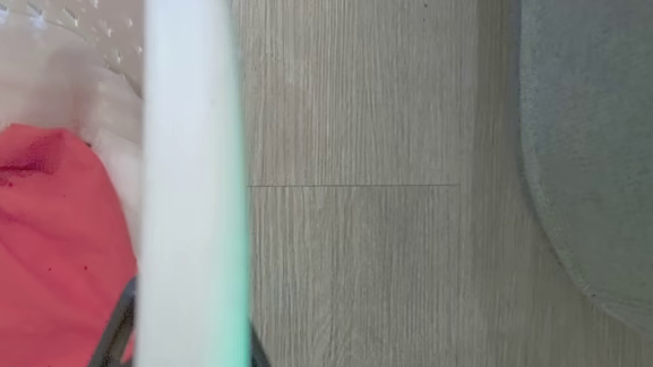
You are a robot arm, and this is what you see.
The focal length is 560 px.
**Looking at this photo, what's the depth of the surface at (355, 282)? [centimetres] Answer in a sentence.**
The range from the camera to the surface at (355, 282) is 39.5 centimeters.

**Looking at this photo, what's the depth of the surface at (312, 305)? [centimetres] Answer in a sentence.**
The range from the camera to the surface at (312, 305) is 39.0 centimeters.

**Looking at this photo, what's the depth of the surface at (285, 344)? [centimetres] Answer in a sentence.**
The range from the camera to the surface at (285, 344) is 38.4 centimeters.

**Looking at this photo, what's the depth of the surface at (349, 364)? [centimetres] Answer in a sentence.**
The range from the camera to the surface at (349, 364) is 39.0 centimeters.

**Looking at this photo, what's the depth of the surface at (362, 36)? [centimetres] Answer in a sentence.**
The range from the camera to the surface at (362, 36) is 40.6 centimeters.

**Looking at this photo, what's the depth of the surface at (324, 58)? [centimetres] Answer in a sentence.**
The range from the camera to the surface at (324, 58) is 40.1 centimeters.

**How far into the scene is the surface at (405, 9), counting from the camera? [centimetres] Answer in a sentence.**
In this image, the depth of the surface at (405, 9) is roughly 41.1 centimeters.

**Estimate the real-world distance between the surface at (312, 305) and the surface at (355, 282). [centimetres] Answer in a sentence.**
The surface at (312, 305) and the surface at (355, 282) sit about 3.3 centimeters from each other.

